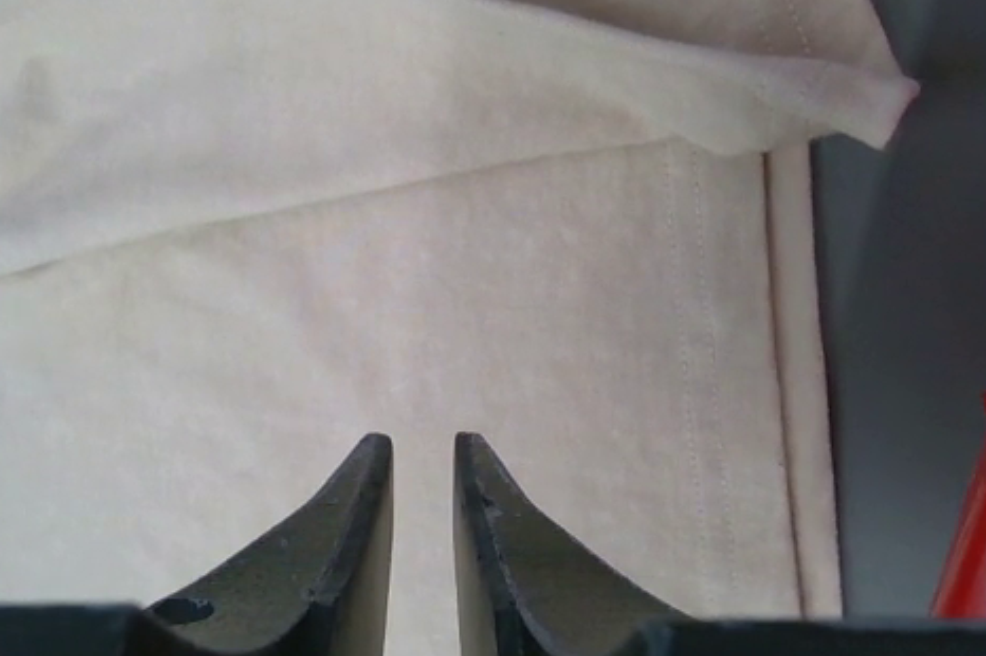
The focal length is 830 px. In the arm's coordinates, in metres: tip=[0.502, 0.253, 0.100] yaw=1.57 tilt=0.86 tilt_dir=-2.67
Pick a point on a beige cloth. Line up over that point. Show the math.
Beige cloth: at (297, 290)
Going straight down, the gripper lands at: (561, 381)
Error right in the image ≈ -0.084 m
Error up in the image ≈ 0.020 m
Image right, in the arm's axes = (cos(yaw), sin(yaw)) = (cos(1.57), sin(1.57)) = (0.001, 1.000)
Image up, in the arm's axes = (-sin(yaw), cos(yaw)) = (-1.000, 0.001)
Move = error right × image right + error up × image up = -0.084 × (0.001, 1.000) + 0.020 × (-1.000, 0.001) = (-0.020, -0.084) m
New position = tip + move = (0.502, 0.253) + (-0.020, -0.084) = (0.482, 0.169) m
Length of the move = √((-0.020)² + (-0.084)²) = 0.086 m
Already lined up (within 0.02 m)? 0.086 ≥ 0.02, so no
